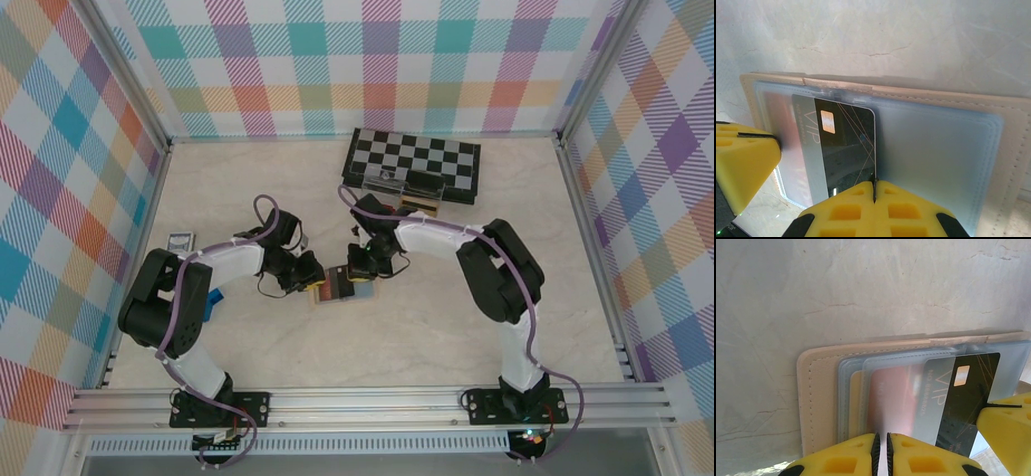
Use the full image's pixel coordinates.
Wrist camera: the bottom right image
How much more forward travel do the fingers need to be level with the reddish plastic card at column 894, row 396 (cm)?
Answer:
~0.9 cm.
